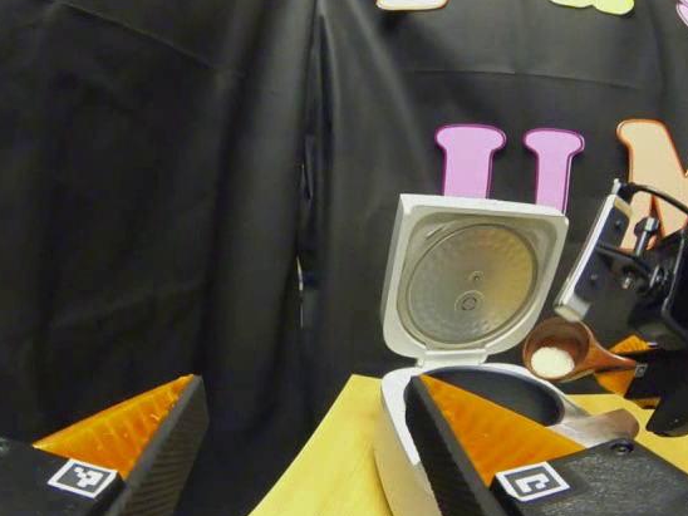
From where this photo was taken, how far away is the white rice cooker seen at x=404, y=489? Report lengths in cm.
Answer: 35.3 cm.
What's the camera-distance offset of pixel x=588, y=150 beyond pixel x=171, y=482? Report lengths in cm.
Answer: 60.0 cm.
does pixel x=121, y=206 sit further than 53 cm away from the lens
Answer: No.
